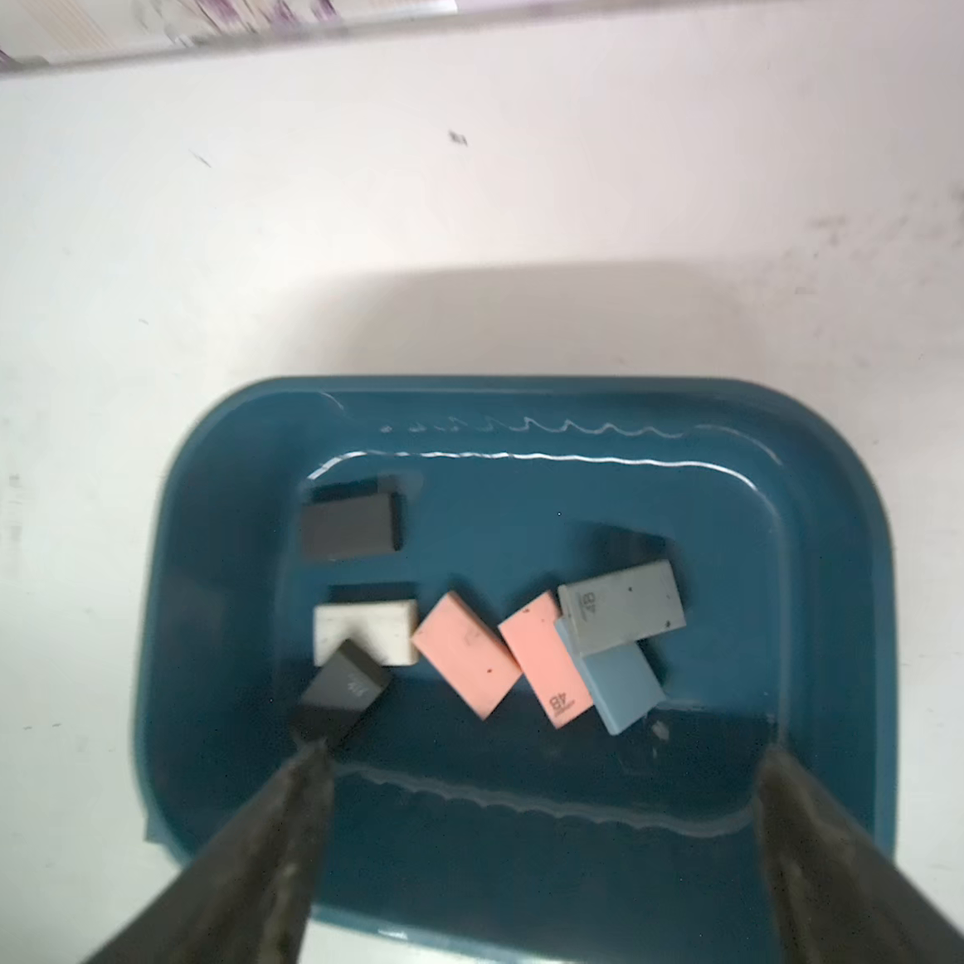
Operator: Find: distance between gripper tips and the white eraser at (x=380, y=623).
Options: 0.16 metres | 0.35 metres
Robot: 0.16 metres
Operator: The blue eraser at (x=618, y=675): left or right of the hand?
Options: right | left
Robot: right
Operator: Please report the distance between the lens and the dark eraser at (x=347, y=530).
Options: 1.02 metres | 0.25 metres | 0.50 metres
Robot: 0.25 metres
Operator: How far should I advance the hand so its fingertips are level with the blue eraser at (x=618, y=675)?
Options: 0.06 metres | 0.14 metres | 0.09 metres | 0.04 metres
Robot: 0.09 metres
Operator: Could you tell me how far to the left or right the dark eraser at (x=347, y=530) is from the fingers?
Options: right 0.08 metres | left 0.08 metres
Robot: left 0.08 metres
